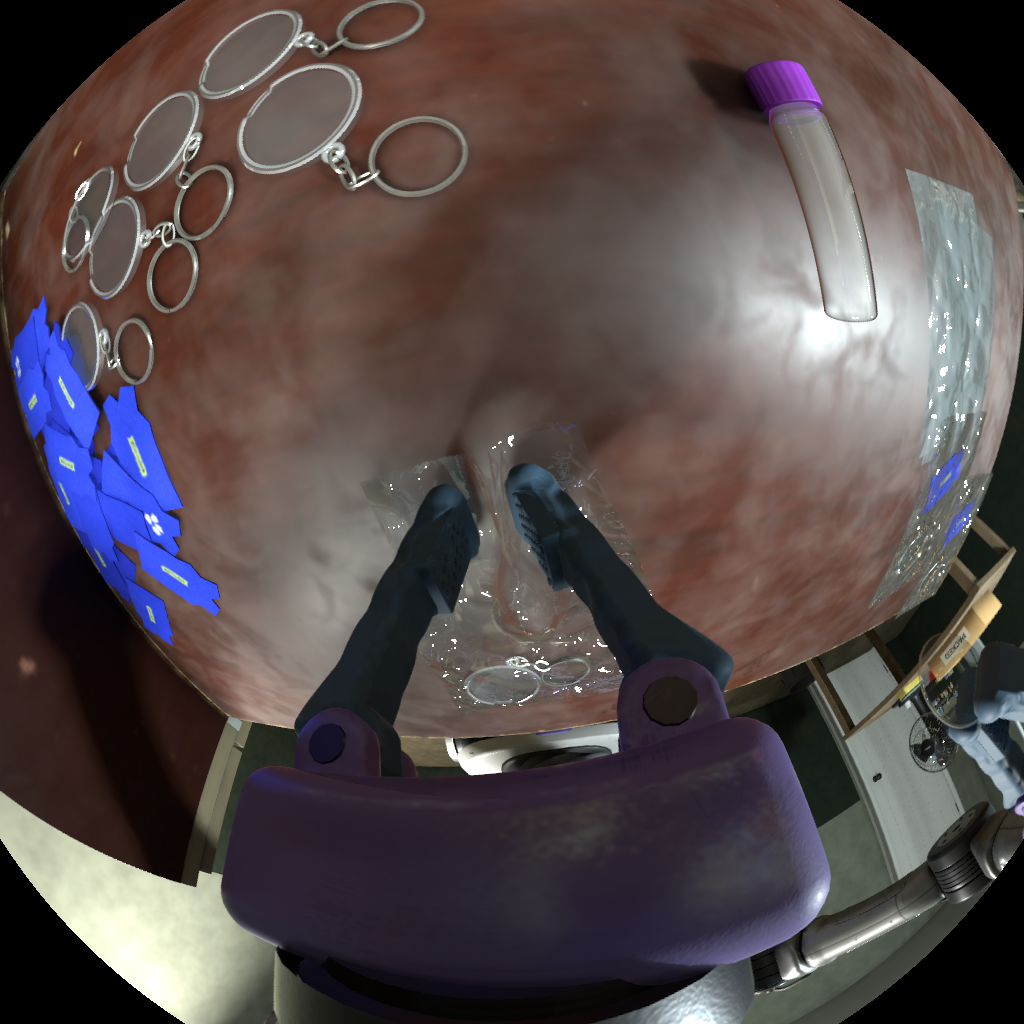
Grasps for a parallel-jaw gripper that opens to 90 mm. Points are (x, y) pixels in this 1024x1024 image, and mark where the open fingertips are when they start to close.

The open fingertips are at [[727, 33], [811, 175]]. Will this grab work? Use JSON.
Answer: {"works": true}

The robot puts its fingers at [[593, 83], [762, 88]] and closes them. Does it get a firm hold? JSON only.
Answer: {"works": false, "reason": "finger_hits_object"}

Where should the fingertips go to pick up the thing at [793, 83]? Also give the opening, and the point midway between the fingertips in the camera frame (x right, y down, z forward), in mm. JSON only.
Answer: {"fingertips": [[730, 51], [811, 151]], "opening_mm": 50, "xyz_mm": [97, -153, 44]}

